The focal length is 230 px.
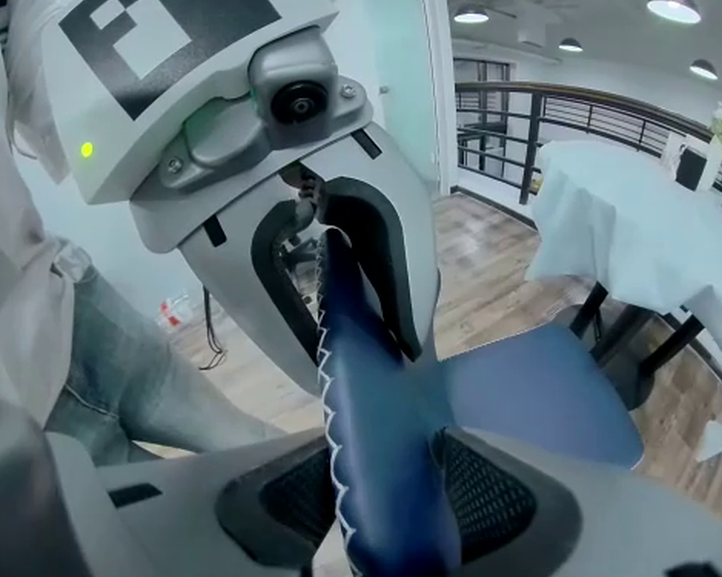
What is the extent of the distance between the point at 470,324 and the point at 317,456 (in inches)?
41.71

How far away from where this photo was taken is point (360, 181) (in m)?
0.115

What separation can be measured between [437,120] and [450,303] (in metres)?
1.565

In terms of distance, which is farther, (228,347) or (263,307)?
(228,347)

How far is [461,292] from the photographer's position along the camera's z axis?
3.705 feet

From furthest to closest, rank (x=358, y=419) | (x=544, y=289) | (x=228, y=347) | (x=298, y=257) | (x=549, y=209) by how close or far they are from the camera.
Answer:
1. (x=298, y=257)
2. (x=228, y=347)
3. (x=544, y=289)
4. (x=549, y=209)
5. (x=358, y=419)

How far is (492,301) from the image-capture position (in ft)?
3.384

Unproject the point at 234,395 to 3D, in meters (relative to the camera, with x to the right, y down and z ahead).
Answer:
(-0.673, 0.530, 1.072)

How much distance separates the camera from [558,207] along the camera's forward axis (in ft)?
1.206

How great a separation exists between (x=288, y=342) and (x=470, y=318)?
1.050 metres

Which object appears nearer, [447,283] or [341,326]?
[341,326]

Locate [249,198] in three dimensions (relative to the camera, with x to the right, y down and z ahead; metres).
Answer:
(-0.056, -0.045, 0.110)

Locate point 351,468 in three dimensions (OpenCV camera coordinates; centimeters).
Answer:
(-0.5, 5.4, 5.8)

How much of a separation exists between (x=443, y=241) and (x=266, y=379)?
1354 millimetres

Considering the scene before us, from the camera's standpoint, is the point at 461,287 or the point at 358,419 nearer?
the point at 358,419

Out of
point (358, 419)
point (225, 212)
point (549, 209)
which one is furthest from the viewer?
point (549, 209)

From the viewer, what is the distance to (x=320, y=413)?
0.905 m

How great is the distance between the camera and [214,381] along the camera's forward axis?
1.172 m

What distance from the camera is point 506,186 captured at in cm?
172.5

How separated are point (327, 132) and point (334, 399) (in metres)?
0.124

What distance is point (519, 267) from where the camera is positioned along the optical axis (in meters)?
1.140

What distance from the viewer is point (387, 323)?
12.9cm

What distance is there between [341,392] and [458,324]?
3.404 ft
